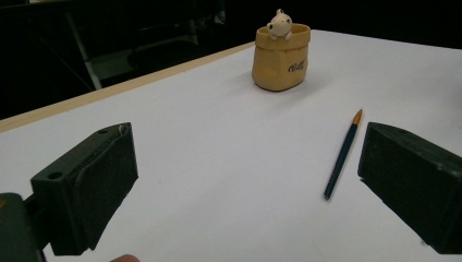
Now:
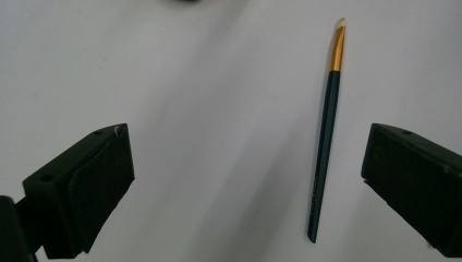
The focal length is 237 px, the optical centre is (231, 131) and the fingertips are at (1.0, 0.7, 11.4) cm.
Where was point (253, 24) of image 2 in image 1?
[306, 105]
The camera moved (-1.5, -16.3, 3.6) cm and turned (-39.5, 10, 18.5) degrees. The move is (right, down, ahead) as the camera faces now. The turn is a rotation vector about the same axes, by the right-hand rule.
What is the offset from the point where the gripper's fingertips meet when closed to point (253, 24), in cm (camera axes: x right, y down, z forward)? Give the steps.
In image 1: (306, 105)
Lens distortion: small
Without the rotation = (306, 105) rotated by (39.5, -10, -18.5) degrees = (234, -133)
Parallax in y = -133 - 24 = -157 px
Pixels from centre = -133 - 131 = -264 px
Depth = (focal length * move down - pixels from centre * move ahead) / parallax = (237 * (-16.3) - (-264) * 3.6) / (-157) = (-3863.1 - (-950.4)) / (-157) = -2912.7 / (-157) = 18.6 cm
Right of the camera = (x - centre x) * depth / focal length = (253 - 231) * 18.6 / 237 = 1.7 cm
Down from the camera = (y - centre y) * depth / focal length = (24 - 131) * 18.6 / 237 = -8.4 cm
From the fingertips = (right, down, depth) - fingertips = (1.7, -8.4, 18.6) - (1.0, 0.7, 11.4) = (0.7, -9.1, 7.2) cm
Between the fingers? no
